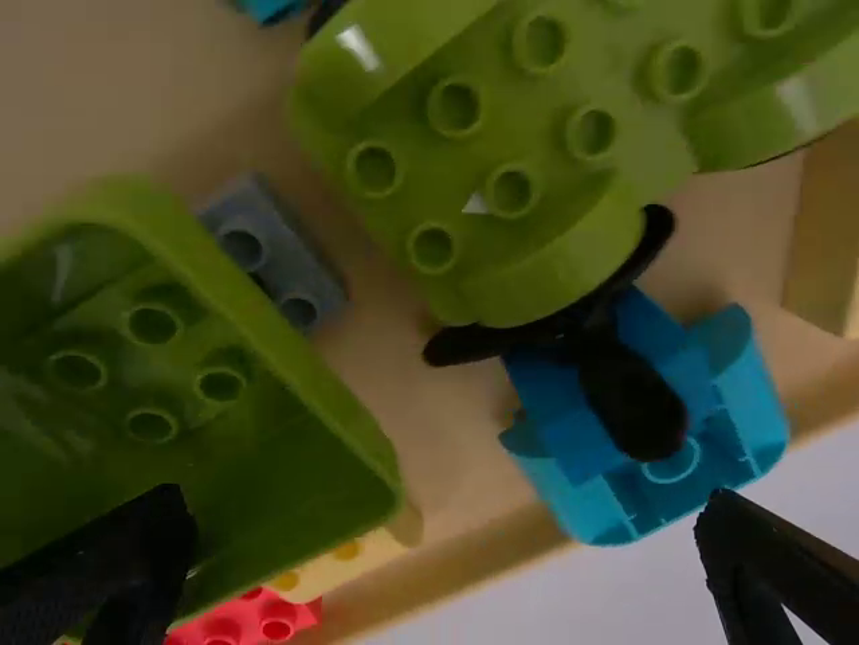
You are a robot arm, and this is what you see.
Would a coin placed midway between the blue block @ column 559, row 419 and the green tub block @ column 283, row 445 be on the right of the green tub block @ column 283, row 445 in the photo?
yes
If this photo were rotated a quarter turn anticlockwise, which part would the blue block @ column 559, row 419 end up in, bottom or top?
top
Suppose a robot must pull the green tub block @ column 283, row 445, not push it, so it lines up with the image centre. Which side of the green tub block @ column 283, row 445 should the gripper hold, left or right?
right
